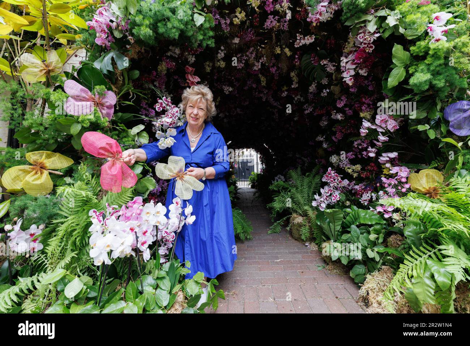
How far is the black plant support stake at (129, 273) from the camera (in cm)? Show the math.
Edges: (131, 255), (127, 285)
Actual size ≈ 17.7 cm
Apparent size = √((131 - 127)² + (285 - 255)²) = 30 px
Focal length ≈ 200 px
Distance = focal length · actual size / apparent size = 200 · 17.7 / 30 = 118.0 cm
